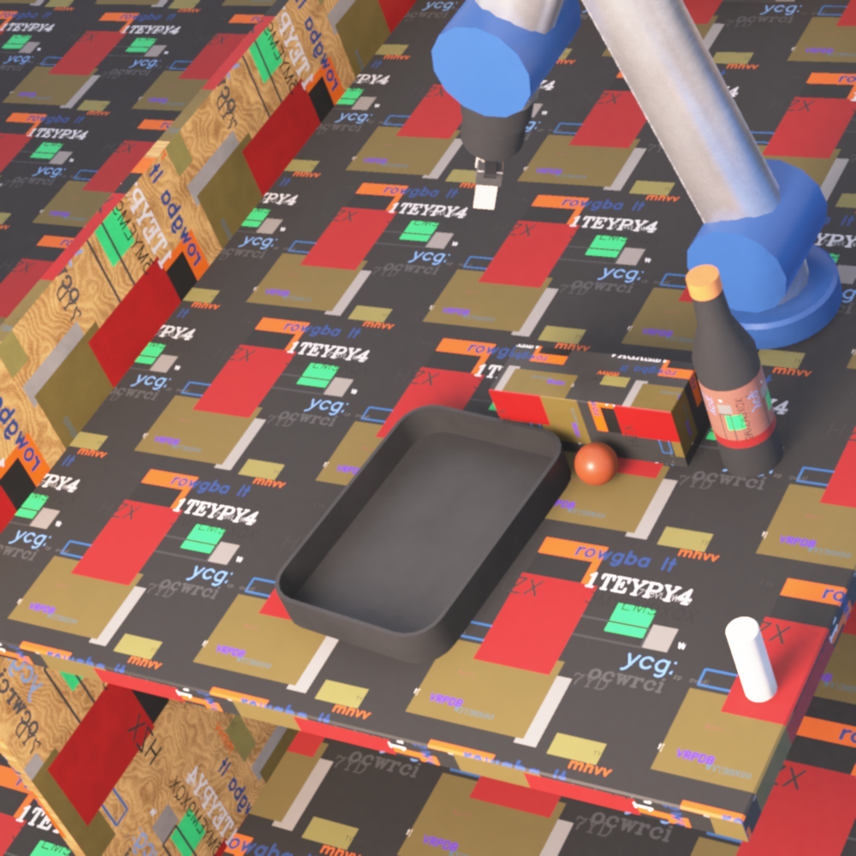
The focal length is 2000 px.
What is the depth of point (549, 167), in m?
2.40
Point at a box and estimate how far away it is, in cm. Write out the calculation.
Position in the image: (605, 401)
Edges: (491, 387), (709, 417)
Apparent span = sqrt((709 - 491)**2 + (417 - 387)**2) = 220 px
Real span ~ 21.9 cm
Distance = focal length * real span / apparent span = 2000 * 21.9 / 220 = 199.1 cm
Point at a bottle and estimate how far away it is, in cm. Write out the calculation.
Position in the image: (732, 381)
Edges: (697, 379), (759, 362)
Apparent span = sqrt((759 - 697)**2 + (379 - 362)**2) = 64 px
Real span ~ 5.9 cm
Distance = focal length * real span / apparent span = 2000 * 5.9 / 64 = 184.4 cm
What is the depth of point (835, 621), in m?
1.77
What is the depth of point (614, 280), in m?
2.20
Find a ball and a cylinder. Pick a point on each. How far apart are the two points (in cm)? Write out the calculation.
Ball: at (596, 463), depth ~ 194.9 cm
Cylinder: at (751, 659), depth ~ 168.7 cm
Difference in the image plane ~ 19.4 cm
Depth difference = 194.9 - 168.7 = 26.2 cm
Total distance = sqrt(difference in the image plane**2 + depth difference**2) = sqrt(19.4**2 + 26.2**2) = 32.6 cm
